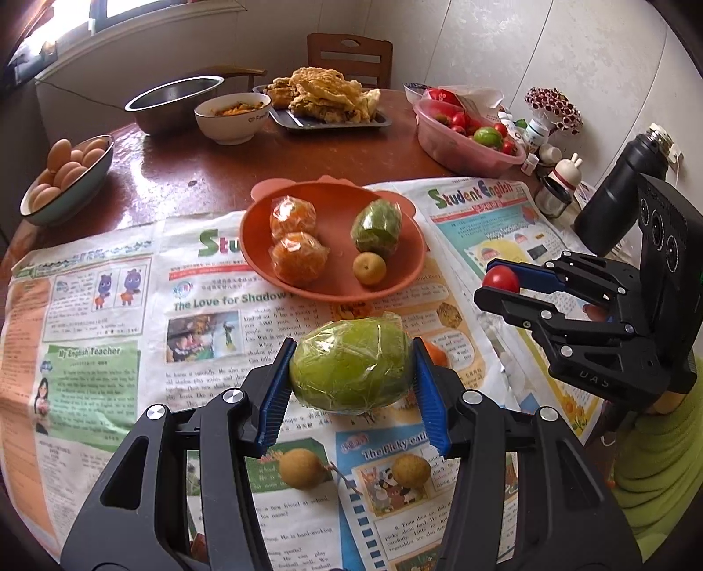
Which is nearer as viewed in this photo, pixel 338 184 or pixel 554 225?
pixel 338 184

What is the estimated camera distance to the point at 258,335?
0.182 metres

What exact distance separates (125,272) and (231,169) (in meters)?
0.181

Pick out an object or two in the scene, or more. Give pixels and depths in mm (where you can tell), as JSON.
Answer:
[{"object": "wrapped green fruit", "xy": [378, 226], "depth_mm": 208}, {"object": "black bottle", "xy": [620, 189]}, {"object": "steel bowl", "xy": [176, 102], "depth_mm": 274}, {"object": "white bowl", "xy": [230, 116], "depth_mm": 272}, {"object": "small brown fruit", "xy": [368, 267], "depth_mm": 206}, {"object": "orange plate", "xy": [338, 290]}]

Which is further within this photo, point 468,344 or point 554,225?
point 554,225

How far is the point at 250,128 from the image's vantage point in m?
0.307

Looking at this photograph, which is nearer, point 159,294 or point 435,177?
point 159,294

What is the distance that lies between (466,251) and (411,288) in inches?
3.67

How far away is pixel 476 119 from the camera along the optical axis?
0.425 metres

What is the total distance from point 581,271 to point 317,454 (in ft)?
0.727

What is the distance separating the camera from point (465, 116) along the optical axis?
41.0 centimetres

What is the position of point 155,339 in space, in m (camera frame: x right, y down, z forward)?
(-0.146, 0.044, 0.161)

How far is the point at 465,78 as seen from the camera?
2.436ft

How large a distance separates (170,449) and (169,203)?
27.9 cm

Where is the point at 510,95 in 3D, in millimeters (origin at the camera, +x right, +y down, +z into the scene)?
(547, -637, 644)

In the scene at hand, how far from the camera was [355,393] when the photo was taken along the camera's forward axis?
88mm

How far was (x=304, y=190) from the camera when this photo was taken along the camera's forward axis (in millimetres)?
251

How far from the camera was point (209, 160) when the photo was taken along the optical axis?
30.1 centimetres
